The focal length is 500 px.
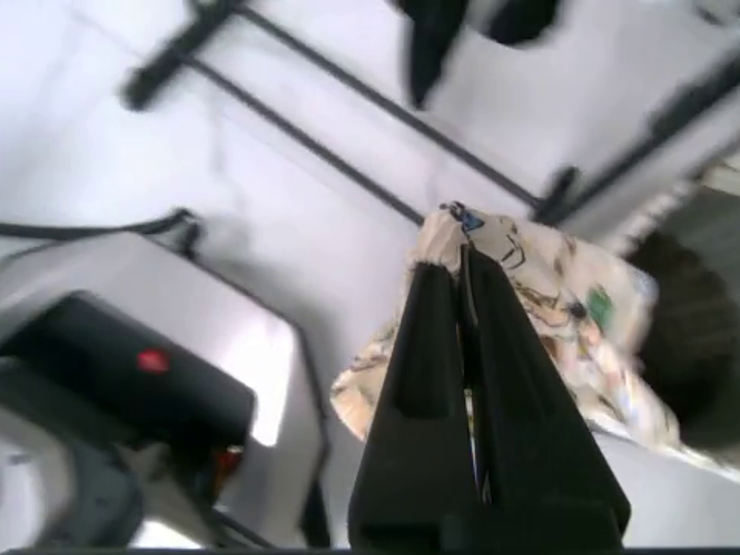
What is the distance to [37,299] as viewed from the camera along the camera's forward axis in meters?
0.588

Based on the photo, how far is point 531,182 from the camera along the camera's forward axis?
37.73 inches

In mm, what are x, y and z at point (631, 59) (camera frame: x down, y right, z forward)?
(-468, 560, 1017)

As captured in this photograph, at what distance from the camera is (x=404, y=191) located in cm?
92.7

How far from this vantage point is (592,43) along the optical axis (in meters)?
1.017

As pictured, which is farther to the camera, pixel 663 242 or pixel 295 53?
pixel 295 53

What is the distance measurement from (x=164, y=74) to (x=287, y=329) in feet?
1.843

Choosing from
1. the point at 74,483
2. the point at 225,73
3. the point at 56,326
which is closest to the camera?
the point at 74,483

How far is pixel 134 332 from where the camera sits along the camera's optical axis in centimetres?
59.5

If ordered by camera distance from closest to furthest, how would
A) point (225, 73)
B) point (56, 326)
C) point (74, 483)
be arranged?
1. point (74, 483)
2. point (56, 326)
3. point (225, 73)

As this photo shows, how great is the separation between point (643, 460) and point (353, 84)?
87.7cm

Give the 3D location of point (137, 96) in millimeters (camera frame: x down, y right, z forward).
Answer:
(-311, -395, 887)

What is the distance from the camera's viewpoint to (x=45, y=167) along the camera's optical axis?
87.6 cm

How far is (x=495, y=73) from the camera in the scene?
3.243ft

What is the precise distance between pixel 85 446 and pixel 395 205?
0.652 m

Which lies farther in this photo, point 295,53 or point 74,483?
point 295,53

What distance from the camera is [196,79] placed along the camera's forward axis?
0.925 meters

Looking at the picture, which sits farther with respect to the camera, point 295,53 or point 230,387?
point 295,53

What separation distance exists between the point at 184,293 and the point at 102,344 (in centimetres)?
10.5

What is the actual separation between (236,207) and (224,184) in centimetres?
4.7

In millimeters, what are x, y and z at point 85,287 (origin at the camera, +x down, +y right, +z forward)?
(11, -321, 594)

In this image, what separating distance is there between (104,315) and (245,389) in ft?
0.594

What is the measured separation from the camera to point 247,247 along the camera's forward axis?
34.49 inches
